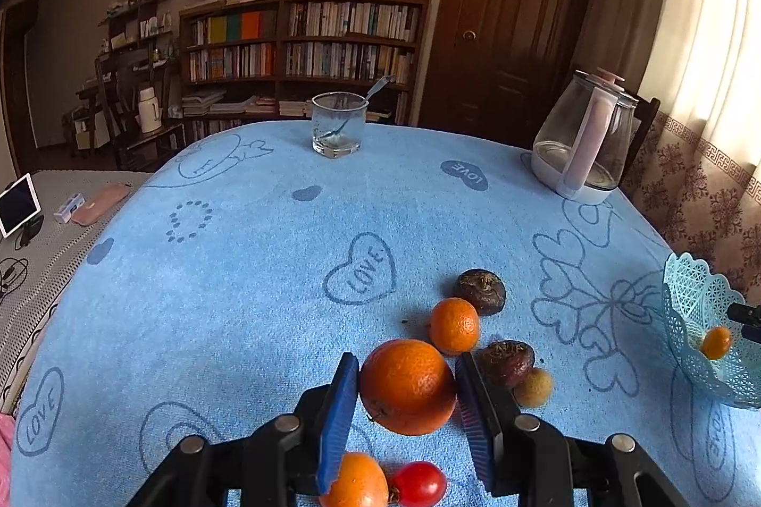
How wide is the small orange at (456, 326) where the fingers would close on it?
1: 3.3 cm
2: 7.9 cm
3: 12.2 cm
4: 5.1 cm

1

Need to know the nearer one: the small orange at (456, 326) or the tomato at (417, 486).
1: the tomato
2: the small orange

1

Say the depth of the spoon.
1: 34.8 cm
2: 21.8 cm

1

